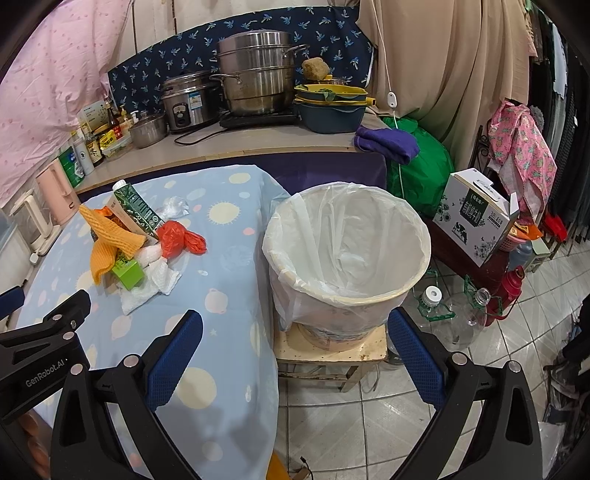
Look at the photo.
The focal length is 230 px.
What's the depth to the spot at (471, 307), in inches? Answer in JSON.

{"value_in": 23.3}

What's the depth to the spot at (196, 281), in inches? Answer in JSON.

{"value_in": 12.3}

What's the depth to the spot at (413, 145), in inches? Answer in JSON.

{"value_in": 20.9}

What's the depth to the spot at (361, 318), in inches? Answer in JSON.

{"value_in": 11.5}

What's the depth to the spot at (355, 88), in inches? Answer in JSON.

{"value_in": 24.4}

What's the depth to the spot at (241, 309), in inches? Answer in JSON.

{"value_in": 11.3}

